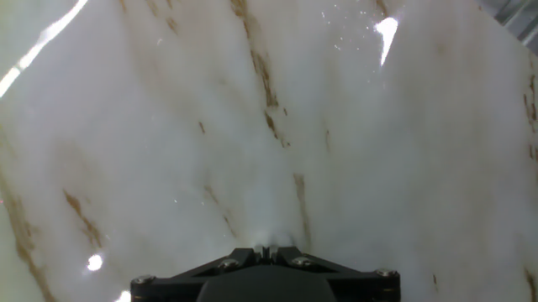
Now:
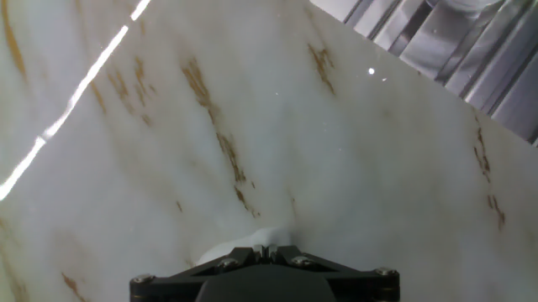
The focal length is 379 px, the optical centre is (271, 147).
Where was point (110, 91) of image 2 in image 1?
out of view
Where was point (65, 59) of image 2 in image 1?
out of view
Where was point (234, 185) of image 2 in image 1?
[264, 110]
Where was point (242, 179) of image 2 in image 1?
[274, 104]
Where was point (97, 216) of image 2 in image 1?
[108, 128]
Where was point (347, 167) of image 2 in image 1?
[390, 103]
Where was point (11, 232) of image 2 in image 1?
[5, 138]
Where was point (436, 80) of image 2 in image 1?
[496, 18]
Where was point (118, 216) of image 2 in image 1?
[133, 132]
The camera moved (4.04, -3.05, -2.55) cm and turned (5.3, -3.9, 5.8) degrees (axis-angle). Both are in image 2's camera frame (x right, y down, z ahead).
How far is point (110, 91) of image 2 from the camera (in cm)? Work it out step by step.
In image 1: out of view, so can't triangulate
Estimated depth: about 29.3 cm
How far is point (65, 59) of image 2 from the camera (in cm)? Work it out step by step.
In image 1: out of view, so can't triangulate
Estimated depth: about 29.6 cm
